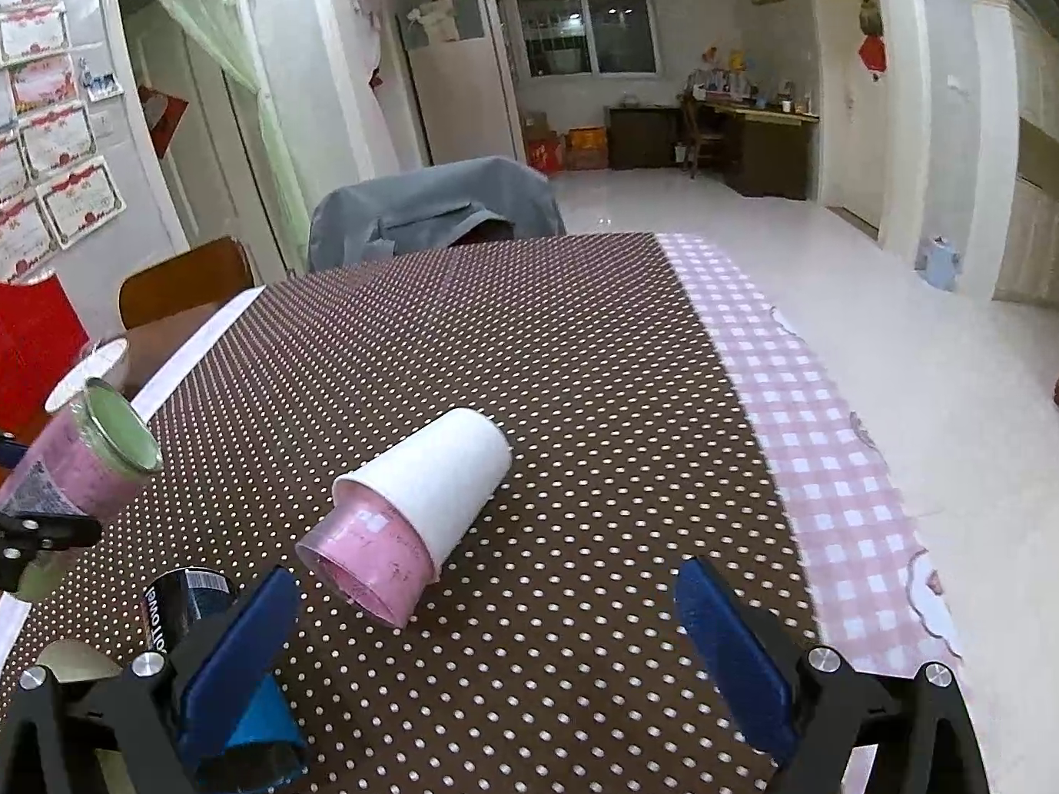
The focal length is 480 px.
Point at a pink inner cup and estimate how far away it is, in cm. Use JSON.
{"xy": [366, 553], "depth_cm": 20.8}
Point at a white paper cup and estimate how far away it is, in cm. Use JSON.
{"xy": [438, 477], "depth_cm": 24.5}
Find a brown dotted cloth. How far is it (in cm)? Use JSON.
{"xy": [532, 748], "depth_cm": 18.1}
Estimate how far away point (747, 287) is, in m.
0.454
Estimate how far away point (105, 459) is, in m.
0.182
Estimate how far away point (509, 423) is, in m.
0.349
